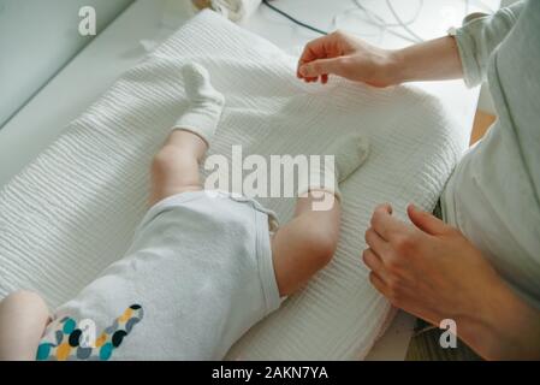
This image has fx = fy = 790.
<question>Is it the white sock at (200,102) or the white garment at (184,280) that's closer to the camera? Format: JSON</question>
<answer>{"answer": "white garment"}</answer>
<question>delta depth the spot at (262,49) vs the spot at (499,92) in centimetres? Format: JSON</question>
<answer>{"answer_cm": 28.6}</answer>
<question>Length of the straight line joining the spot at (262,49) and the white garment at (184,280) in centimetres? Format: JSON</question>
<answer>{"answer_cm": 36.5}</answer>
